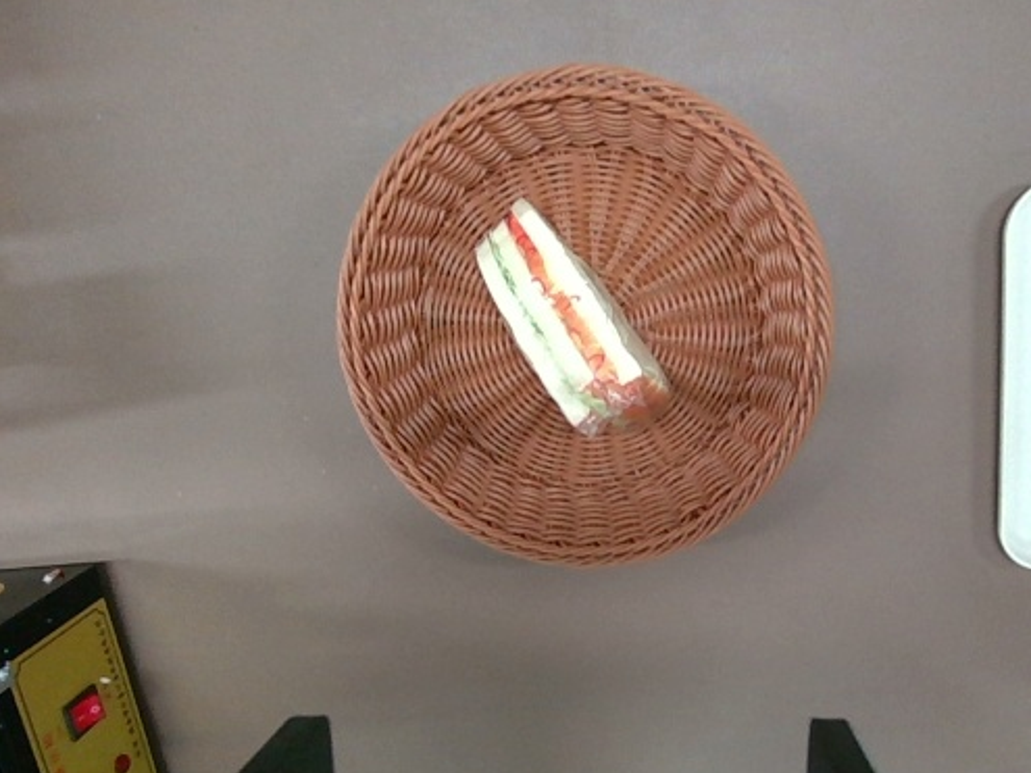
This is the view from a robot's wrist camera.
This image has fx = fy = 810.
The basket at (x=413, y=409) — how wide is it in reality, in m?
Probably around 0.291 m.
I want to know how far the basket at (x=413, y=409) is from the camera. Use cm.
Approximately 51.5 cm.
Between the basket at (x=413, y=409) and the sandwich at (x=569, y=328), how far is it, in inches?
About 5.6 in.
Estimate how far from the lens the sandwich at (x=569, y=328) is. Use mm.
It's about 430 mm away.
